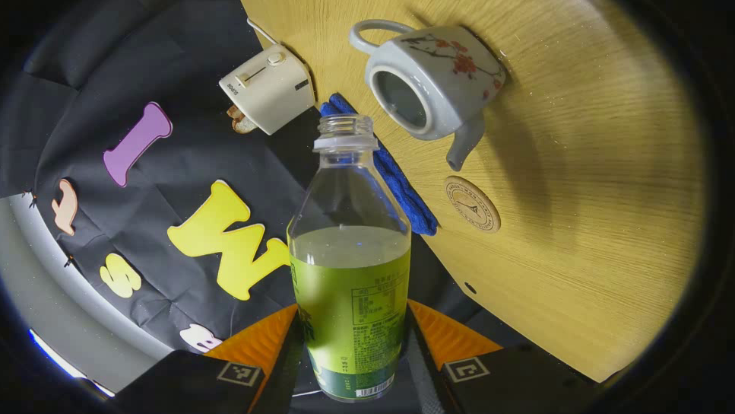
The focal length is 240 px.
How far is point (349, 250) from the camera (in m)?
0.091
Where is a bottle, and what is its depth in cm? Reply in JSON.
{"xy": [347, 234], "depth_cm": 9.3}
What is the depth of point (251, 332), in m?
0.096
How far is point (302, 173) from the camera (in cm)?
57.7
